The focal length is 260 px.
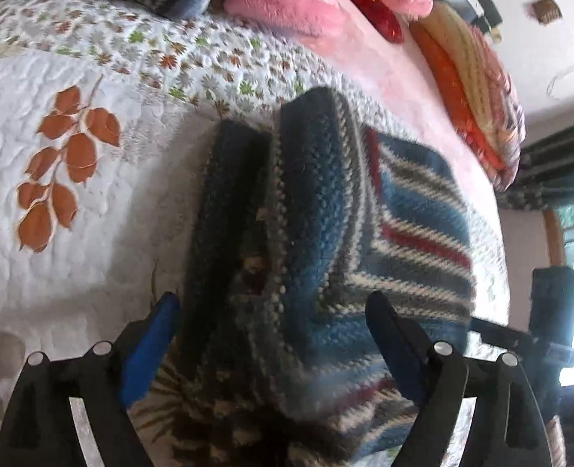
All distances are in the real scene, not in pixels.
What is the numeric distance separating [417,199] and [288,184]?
0.381 ft

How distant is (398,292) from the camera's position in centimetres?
15.2

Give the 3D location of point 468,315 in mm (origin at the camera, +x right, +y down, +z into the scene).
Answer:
(157, 71, 180)

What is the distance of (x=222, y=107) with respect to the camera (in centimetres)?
17.2

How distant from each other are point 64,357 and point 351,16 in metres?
0.653

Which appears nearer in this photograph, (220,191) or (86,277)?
(86,277)

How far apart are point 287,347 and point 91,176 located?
0.133 m

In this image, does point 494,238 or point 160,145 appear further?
point 494,238

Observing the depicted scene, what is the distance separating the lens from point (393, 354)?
84 millimetres

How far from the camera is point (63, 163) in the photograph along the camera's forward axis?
102 mm

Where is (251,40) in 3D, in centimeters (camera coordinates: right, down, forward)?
(-3.2, -18.5, 20.3)

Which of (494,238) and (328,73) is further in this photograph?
(494,238)

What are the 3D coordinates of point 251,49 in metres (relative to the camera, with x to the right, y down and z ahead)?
(-0.030, -0.170, 0.200)

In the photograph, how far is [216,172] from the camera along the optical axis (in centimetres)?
14.7

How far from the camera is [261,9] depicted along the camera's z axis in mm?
182

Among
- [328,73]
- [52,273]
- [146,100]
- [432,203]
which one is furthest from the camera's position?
[328,73]

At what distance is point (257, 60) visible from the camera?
7.89 inches

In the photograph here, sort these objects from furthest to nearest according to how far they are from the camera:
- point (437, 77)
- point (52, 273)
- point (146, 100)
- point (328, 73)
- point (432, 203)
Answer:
point (437, 77), point (328, 73), point (432, 203), point (146, 100), point (52, 273)

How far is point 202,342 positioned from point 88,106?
15.6cm

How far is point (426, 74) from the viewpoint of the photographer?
1.996ft

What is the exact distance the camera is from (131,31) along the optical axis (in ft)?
0.425

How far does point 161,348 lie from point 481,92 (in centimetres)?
86.8

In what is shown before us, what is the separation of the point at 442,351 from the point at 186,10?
27.1 cm
